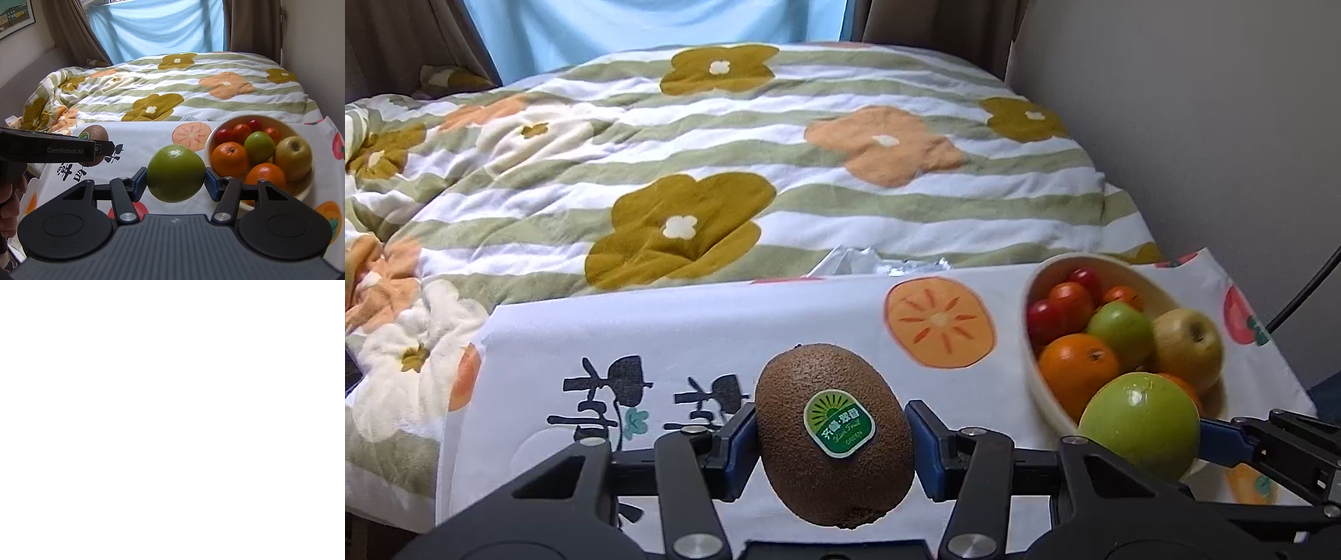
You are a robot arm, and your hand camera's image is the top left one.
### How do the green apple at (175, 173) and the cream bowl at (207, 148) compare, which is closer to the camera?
The green apple.

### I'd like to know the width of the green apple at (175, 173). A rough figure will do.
45 mm.

